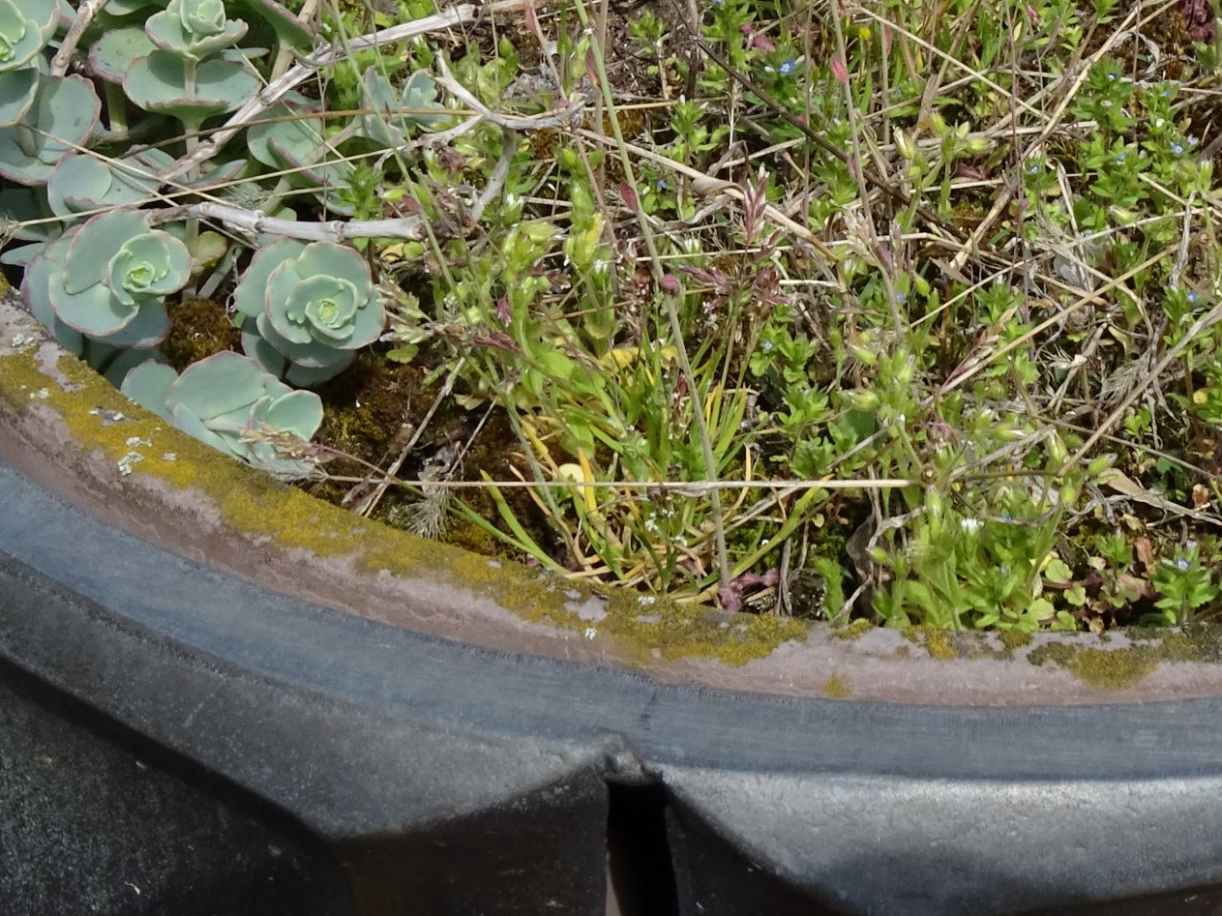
### Find the distance between the succulent rosette at (x=230, y=407) and the camera.
A: 72 cm B: 152 cm C: 322 cm D: 680 cm
A: 72 cm

### Can you estimate how long the succulent rosette at (x=230, y=407) is?
A: 3 cm B: 2 cm C: 4 cm
C: 4 cm

